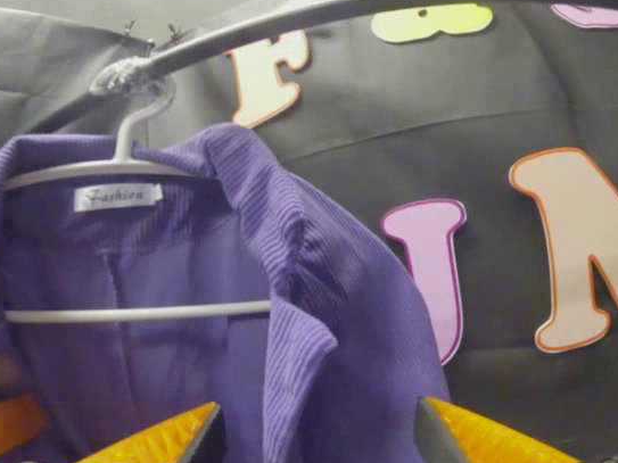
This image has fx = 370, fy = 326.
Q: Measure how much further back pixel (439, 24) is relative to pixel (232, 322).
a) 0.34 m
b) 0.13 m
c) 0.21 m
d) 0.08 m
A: a) 0.34 m
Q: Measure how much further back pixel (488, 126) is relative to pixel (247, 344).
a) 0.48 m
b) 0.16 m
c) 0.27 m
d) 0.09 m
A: c) 0.27 m
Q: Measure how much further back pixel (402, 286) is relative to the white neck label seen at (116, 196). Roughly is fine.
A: 0.03 m
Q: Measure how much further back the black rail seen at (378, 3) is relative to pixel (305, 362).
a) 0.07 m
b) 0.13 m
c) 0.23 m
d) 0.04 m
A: d) 0.04 m
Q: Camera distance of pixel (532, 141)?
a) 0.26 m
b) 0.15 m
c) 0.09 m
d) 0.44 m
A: d) 0.44 m
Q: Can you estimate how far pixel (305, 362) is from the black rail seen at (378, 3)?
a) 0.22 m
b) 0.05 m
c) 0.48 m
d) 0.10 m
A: a) 0.22 m
